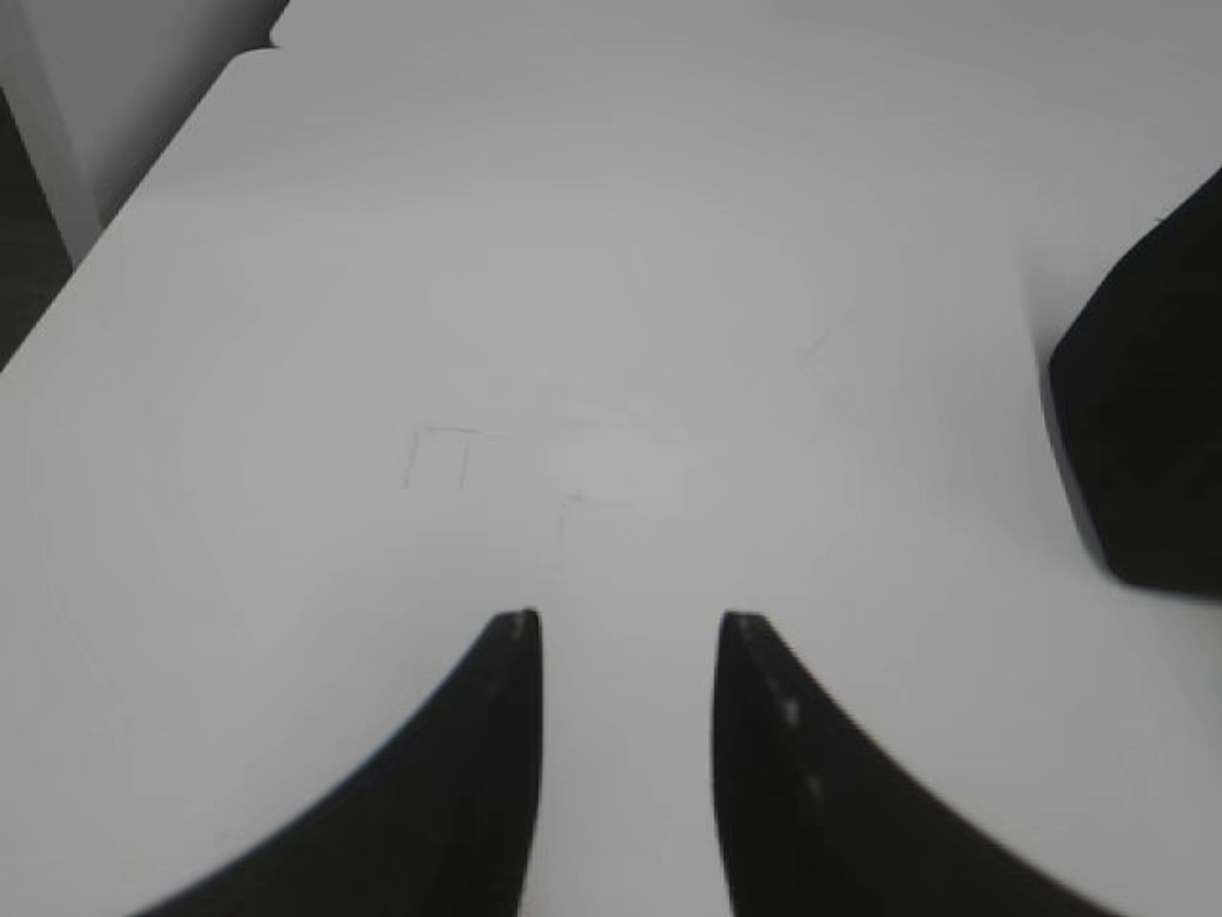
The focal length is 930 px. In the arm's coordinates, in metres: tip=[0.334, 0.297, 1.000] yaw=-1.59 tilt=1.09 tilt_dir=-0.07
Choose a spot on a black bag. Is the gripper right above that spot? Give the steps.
Black bag: pixel (1146, 423)
Going straight down, the gripper lands: below the image
Error right in the image ≈ 0.189 m
Error up in the image ≈ 0.163 m
Image right, in the arm's axes = (cos(yaw), sin(yaw)) = (cos(-1.59), sin(-1.59)) = (-0.019, -1.000)
Image up, in the arm's axes = (-sin(yaw), cos(yaw)) = (1.000, -0.019)
Move = error right × image right + error up × image up = 0.189 × (-0.019, -1.000) + 0.163 × (1.000, -0.019) = (0.159, -0.192) m
Target = tip + move = (0.334, 0.297) + (0.159, -0.192) = (0.493, 0.105) m
Distance to move = √(0.159² + (-0.192)²) = 0.249 m
Lined up (within 0.02 m)? 0.249 ≥ 0.02, so no
